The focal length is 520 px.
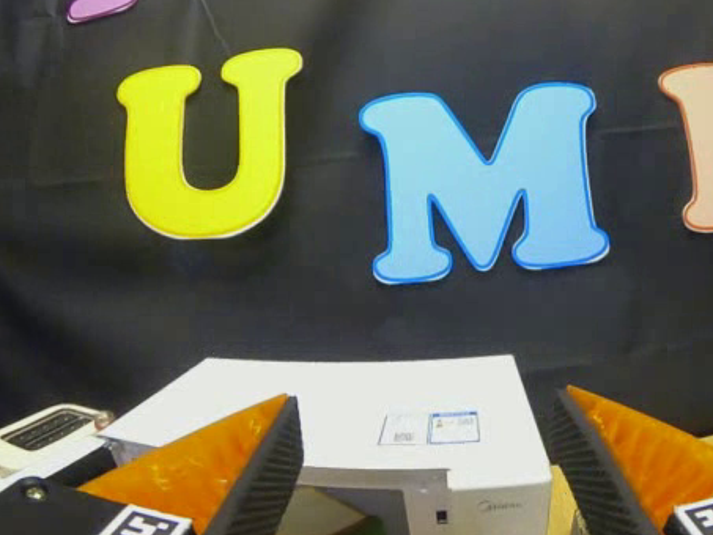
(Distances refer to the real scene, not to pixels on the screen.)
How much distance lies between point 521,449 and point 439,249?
37.3 centimetres

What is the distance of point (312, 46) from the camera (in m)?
0.678

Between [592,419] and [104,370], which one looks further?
[104,370]

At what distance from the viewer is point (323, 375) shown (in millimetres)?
592

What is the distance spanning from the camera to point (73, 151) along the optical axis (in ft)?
2.454

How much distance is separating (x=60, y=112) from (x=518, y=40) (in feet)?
2.564

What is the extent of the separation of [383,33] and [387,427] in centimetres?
59.4

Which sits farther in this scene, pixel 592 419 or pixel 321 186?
pixel 321 186

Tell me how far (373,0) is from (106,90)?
0.474 m

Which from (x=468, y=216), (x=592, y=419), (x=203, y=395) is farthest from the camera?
(x=468, y=216)

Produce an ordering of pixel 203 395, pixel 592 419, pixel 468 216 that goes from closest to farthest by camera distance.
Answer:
pixel 592 419
pixel 203 395
pixel 468 216

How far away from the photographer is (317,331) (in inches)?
28.77

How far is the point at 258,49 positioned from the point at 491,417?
0.644 meters

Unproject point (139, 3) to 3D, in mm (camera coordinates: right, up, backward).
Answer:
(-396, 490, -703)

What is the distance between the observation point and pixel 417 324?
710mm

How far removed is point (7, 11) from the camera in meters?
0.724

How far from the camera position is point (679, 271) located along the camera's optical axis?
0.642 metres

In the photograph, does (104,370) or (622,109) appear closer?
(622,109)

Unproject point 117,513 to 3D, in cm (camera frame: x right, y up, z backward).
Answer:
(-4.8, -5.7, -8.0)

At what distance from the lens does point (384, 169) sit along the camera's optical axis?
2.260ft

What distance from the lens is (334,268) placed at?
0.716 metres

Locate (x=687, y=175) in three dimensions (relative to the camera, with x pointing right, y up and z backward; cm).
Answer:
(49.2, 14.0, -62.6)

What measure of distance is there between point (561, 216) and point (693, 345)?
0.322 meters
